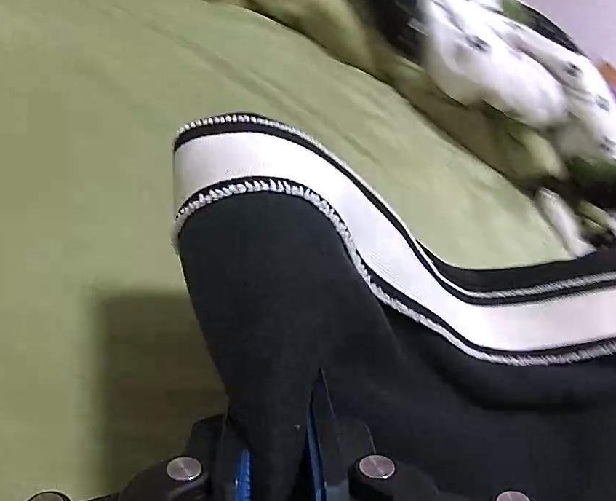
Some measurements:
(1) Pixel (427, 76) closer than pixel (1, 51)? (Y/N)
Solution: N
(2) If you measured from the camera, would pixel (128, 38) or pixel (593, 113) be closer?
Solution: Pixel (128, 38) sits closer.
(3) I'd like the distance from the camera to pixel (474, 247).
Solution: Estimated at 53.1 cm.
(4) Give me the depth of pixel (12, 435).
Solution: 16.0 cm from the camera.
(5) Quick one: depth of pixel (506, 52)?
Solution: 64.8 cm from the camera.
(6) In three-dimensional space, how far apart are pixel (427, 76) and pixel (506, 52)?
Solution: 14.7 cm or so.
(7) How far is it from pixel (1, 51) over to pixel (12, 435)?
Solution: Straight line: 33.1 cm.
